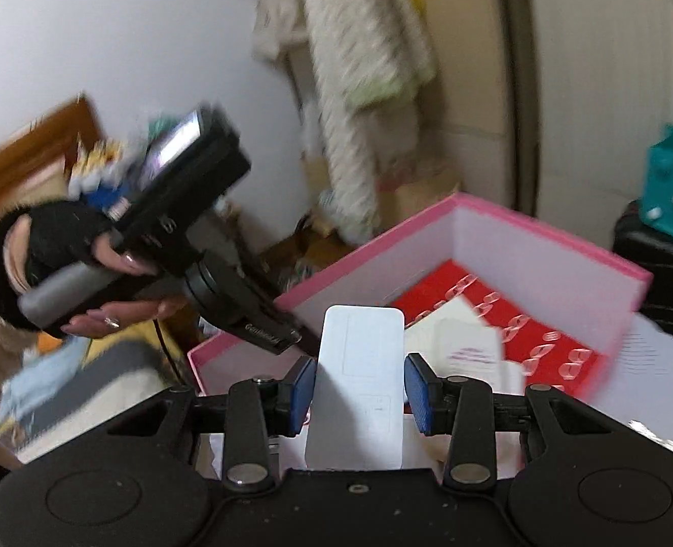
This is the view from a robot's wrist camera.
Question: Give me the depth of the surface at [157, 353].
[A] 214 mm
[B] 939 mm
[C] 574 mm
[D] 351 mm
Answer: B

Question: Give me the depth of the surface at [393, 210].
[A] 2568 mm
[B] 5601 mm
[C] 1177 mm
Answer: C

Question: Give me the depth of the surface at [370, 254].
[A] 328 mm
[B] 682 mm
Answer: A

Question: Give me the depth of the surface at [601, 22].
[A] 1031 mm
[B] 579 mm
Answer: B

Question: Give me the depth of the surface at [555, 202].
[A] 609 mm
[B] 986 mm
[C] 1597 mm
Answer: B

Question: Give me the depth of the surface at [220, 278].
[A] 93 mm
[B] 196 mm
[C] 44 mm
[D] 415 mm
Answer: B

